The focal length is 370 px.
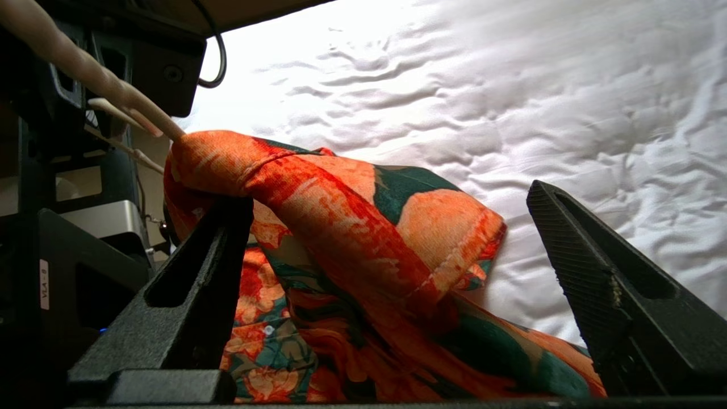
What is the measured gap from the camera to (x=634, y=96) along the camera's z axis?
0.584m

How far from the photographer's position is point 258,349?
48.5cm

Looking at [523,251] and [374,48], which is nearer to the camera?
[523,251]

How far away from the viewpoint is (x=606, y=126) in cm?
57.1

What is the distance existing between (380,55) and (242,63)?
253mm

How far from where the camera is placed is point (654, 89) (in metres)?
0.585

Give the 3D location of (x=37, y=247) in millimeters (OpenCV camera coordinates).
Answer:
(-264, 35, 291)

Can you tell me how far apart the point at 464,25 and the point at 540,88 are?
0.598 feet

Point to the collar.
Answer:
[341, 215]

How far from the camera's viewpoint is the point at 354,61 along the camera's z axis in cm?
65.1

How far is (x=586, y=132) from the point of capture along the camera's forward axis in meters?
0.569

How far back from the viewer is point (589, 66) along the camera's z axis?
610 mm

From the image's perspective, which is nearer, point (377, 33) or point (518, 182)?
point (518, 182)

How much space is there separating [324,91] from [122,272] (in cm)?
40.7

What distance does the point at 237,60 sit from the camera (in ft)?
2.217

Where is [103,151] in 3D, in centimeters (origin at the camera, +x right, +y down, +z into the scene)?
(-42.5, -8.4, 58.7)

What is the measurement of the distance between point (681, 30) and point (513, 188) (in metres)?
0.414
